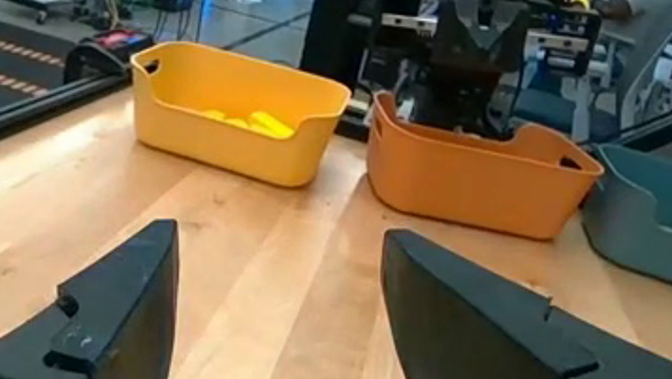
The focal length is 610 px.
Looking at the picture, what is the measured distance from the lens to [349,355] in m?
0.379

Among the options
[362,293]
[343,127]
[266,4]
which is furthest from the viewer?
[266,4]

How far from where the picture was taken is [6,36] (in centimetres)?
337.5

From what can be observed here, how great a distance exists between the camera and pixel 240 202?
52.2 centimetres

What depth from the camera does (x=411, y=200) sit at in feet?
1.899

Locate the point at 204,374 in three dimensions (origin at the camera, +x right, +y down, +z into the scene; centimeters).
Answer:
(-7.2, 9.9, 32.7)

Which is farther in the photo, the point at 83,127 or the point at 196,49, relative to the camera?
the point at 196,49

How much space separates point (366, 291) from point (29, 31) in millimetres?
3823

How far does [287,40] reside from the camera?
4.545 metres

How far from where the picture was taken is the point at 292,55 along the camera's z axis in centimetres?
419.9

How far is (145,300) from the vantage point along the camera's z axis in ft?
0.260

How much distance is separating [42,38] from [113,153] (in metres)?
3.502

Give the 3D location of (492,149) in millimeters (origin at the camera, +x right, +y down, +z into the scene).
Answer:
(167, -44, 700)

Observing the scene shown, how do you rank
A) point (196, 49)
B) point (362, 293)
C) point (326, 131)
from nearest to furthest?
point (362, 293) < point (326, 131) < point (196, 49)

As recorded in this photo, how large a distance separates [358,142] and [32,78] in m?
2.672

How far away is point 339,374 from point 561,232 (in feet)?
1.209

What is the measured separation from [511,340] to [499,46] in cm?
49.6

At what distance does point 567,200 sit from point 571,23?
0.514 feet

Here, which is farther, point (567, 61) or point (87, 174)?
point (567, 61)

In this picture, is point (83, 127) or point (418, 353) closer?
point (418, 353)

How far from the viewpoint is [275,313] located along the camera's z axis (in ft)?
1.294

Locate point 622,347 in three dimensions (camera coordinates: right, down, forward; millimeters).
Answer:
(31, 17, 74)

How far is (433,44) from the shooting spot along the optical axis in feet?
1.821
